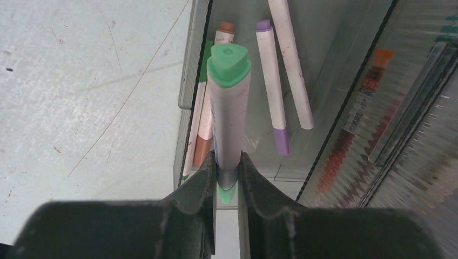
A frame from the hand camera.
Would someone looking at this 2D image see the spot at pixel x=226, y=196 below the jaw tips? yes
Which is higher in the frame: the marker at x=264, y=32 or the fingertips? the marker at x=264, y=32
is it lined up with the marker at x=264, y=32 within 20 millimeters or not no
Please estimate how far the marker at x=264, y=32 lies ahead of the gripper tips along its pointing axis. about 8.2 centimeters
